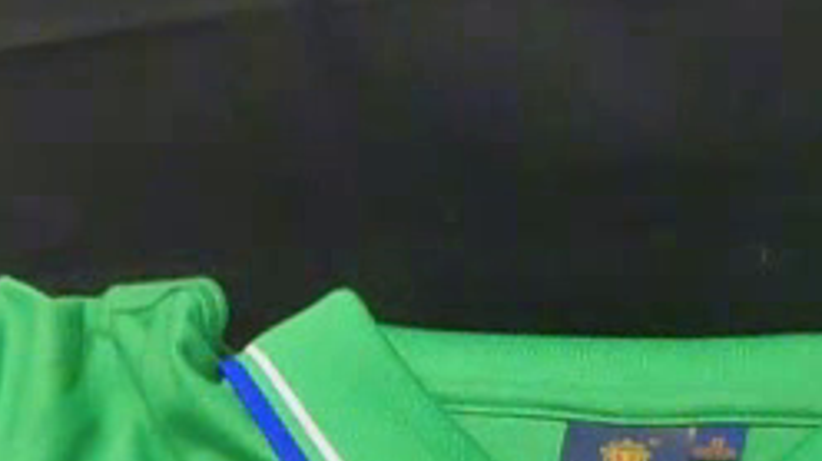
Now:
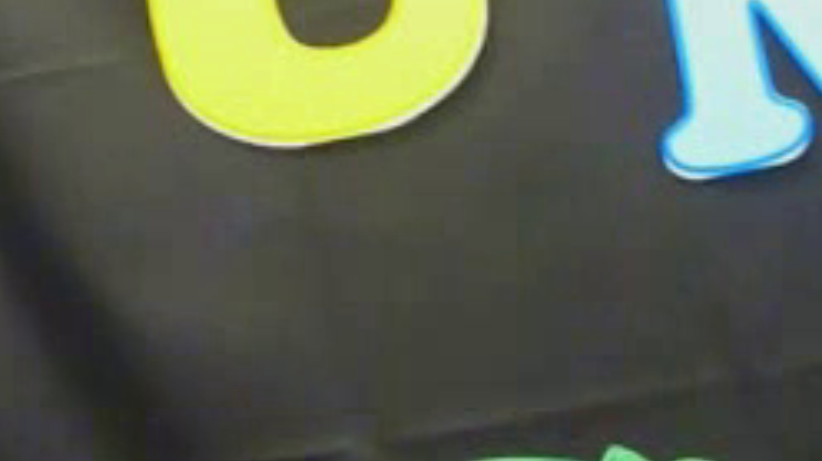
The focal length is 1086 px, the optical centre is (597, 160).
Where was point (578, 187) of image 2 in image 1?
out of view
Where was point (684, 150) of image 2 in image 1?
out of view
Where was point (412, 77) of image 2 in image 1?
out of view
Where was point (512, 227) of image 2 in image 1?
out of view
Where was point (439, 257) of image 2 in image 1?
out of view
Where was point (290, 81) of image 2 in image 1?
out of view
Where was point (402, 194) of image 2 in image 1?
out of view
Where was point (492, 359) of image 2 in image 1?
out of view
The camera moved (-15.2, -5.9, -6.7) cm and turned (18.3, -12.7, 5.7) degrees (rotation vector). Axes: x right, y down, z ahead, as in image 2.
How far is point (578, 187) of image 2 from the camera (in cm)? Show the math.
Same point in image 1: out of view, so can't triangulate
Estimated depth ≈ 82.6 cm
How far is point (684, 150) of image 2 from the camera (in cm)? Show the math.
Same point in image 1: out of view, so can't triangulate
Estimated depth ≈ 81.5 cm
